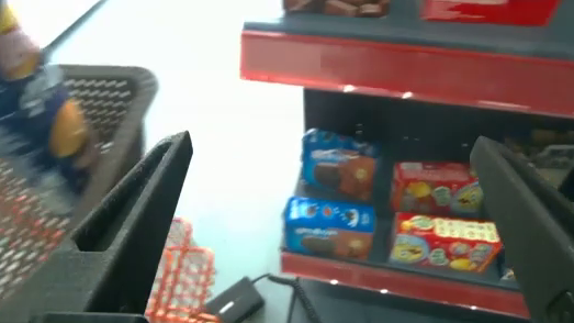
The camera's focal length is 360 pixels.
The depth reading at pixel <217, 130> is 156.8 cm.
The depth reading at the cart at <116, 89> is 36.4 cm.
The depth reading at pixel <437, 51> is 26.3 cm.
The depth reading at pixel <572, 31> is 26.3 cm.
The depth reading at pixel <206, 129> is 158.2 cm.
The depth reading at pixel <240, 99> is 168.6 cm.
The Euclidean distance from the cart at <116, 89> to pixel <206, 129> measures 123.2 cm.
